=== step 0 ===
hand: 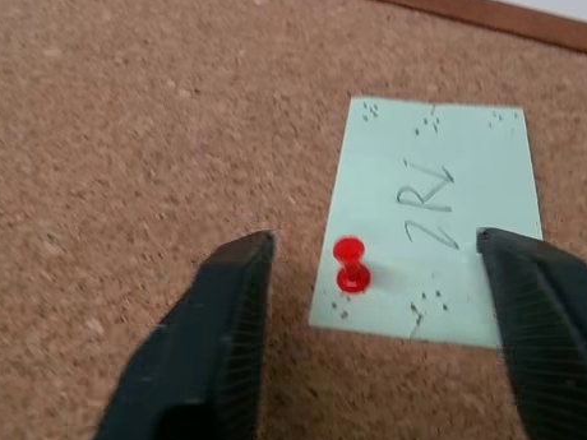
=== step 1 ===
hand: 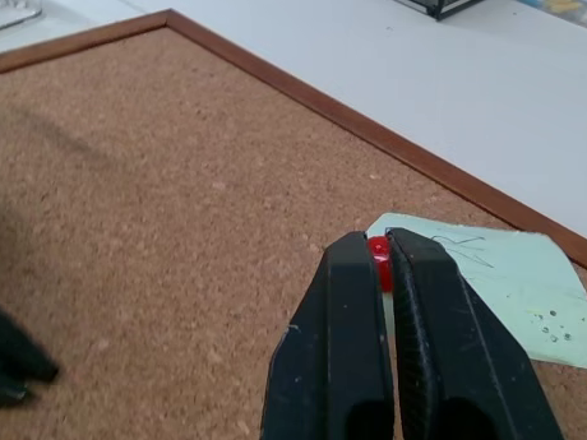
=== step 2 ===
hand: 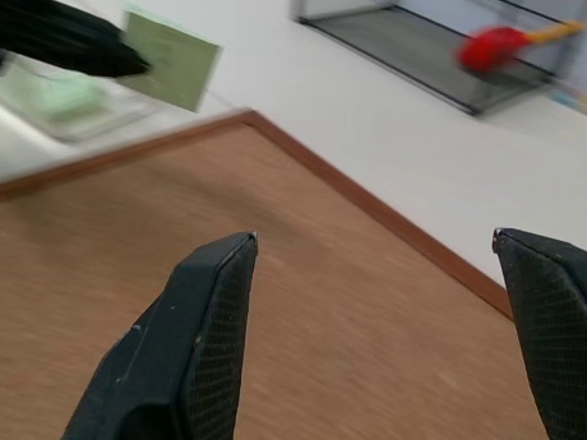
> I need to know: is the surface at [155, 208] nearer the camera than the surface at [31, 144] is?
Yes.
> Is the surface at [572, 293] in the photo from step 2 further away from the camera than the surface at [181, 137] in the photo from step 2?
No.
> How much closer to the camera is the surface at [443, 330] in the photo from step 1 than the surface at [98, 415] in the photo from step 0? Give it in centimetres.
3.1 centimeters.
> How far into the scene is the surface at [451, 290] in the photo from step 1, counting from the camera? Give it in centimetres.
7.2 centimeters.
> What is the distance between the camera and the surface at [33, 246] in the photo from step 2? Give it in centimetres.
29.5 centimeters.
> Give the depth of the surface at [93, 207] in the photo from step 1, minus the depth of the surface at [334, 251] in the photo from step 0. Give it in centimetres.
10.6 centimeters.
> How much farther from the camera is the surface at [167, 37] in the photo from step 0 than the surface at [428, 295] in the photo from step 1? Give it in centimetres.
10.4 centimeters.
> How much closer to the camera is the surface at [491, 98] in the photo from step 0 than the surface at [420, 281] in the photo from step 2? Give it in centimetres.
15.5 centimeters.
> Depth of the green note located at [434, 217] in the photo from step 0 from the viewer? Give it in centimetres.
12.0 centimeters.
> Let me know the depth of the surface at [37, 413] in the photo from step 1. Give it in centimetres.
14.9 centimeters.
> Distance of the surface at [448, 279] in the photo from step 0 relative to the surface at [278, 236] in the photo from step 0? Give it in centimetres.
4.0 centimeters.
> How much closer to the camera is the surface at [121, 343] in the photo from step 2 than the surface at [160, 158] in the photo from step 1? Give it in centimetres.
16.7 centimeters.
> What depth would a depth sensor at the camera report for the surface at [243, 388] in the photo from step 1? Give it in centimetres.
16.0 centimeters.
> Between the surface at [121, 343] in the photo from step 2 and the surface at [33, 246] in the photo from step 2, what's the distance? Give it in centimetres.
25.9 centimeters.
